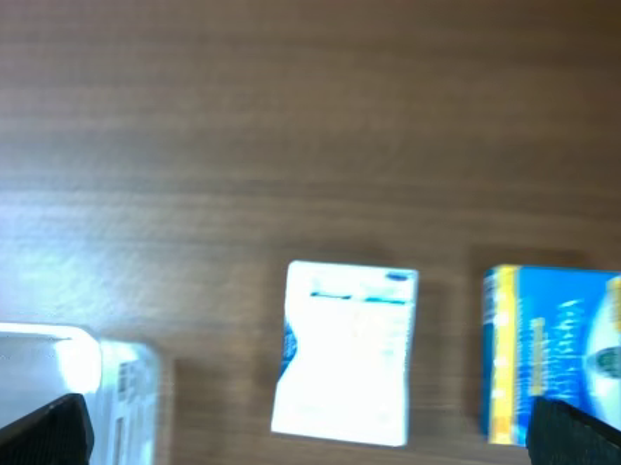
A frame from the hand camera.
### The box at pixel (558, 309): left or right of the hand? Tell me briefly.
Right, as far as I can tell.

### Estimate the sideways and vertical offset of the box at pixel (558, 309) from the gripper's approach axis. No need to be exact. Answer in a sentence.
Shift 15 centimeters to the right and 8 centimeters down.

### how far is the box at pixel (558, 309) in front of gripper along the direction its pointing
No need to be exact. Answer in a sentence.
That'd be 17 centimeters.

